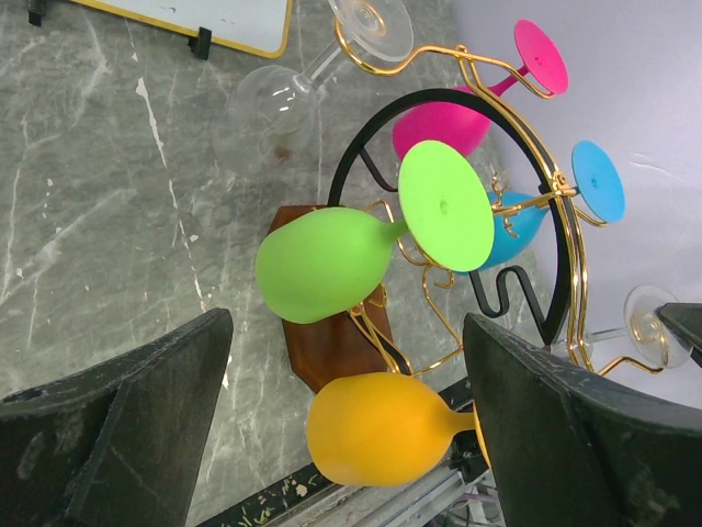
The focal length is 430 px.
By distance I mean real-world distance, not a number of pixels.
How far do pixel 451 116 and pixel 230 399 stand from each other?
355 mm

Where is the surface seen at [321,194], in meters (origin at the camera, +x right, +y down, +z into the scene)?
(-0.034, -0.089, 0.534)

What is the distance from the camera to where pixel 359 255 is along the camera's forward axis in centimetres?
27.5

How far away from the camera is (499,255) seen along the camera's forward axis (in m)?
0.435

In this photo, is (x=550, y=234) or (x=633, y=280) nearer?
(x=633, y=280)

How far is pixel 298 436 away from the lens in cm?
44.1

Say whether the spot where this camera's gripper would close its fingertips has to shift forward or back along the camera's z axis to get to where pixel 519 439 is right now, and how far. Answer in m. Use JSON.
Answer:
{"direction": "back", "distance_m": 0.056}

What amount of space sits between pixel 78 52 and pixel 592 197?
1.605 feet

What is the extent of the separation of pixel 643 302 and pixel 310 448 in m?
0.291

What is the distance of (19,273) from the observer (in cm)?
34.1

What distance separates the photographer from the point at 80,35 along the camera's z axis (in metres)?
0.414

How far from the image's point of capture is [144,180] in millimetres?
415

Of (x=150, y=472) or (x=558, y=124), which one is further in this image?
(x=558, y=124)

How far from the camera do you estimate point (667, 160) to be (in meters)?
0.634

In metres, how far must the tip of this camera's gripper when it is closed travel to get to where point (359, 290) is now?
0.140

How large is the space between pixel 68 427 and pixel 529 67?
0.412 m

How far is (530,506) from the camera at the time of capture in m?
0.087

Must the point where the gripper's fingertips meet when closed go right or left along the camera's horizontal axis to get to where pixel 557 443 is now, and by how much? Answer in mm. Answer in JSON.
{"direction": "right", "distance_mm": 36}

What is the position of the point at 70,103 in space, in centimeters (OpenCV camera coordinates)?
(-25.9, -15.1, 39.4)

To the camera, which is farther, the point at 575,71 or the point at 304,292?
the point at 575,71

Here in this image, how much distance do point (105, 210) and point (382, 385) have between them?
29.4cm

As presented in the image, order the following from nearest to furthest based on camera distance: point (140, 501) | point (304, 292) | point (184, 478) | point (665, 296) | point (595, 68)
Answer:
1. point (140, 501)
2. point (184, 478)
3. point (304, 292)
4. point (665, 296)
5. point (595, 68)

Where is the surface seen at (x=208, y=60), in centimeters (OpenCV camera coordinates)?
(-16.1, -23.5, 48.9)

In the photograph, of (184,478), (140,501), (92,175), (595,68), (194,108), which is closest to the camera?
(140,501)

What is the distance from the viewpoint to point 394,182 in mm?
613

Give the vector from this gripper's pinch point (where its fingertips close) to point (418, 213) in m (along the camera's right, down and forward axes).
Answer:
(0.034, -0.046, 0.069)

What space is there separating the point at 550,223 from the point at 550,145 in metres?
0.139
